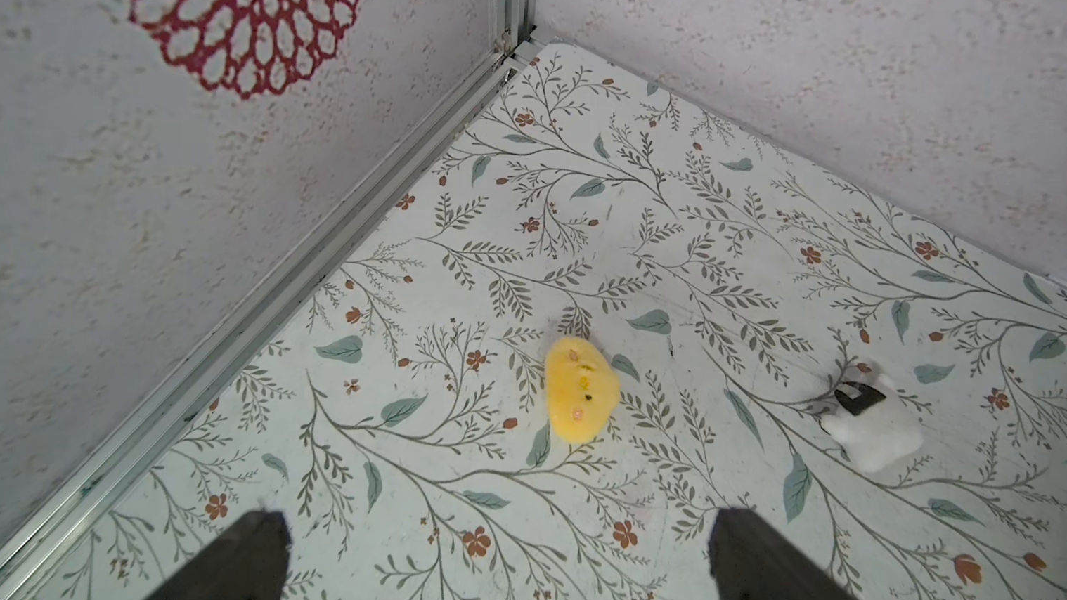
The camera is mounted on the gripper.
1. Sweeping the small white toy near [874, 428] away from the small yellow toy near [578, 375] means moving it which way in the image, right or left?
right
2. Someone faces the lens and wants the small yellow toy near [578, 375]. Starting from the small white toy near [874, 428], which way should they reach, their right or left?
right
